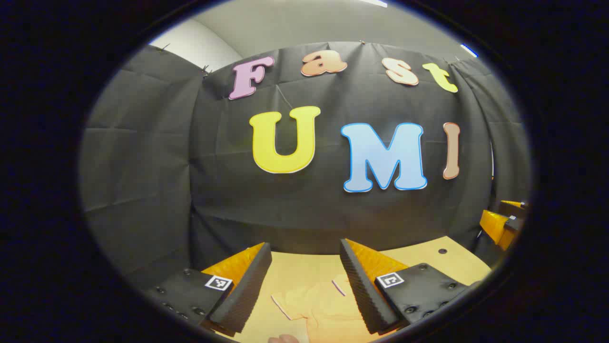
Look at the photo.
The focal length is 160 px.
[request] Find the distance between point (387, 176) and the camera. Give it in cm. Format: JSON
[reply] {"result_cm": 58.4}
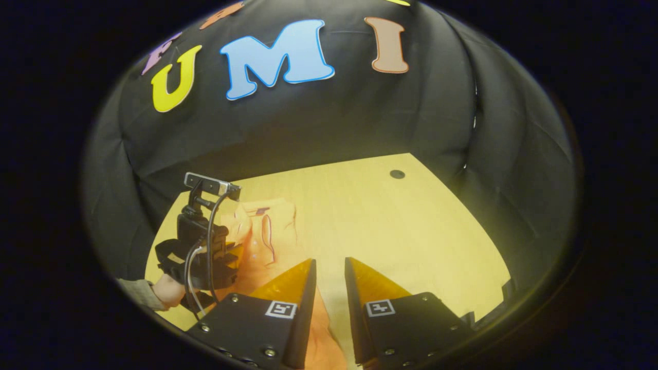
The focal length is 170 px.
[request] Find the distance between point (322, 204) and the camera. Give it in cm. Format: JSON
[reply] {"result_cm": 47.5}
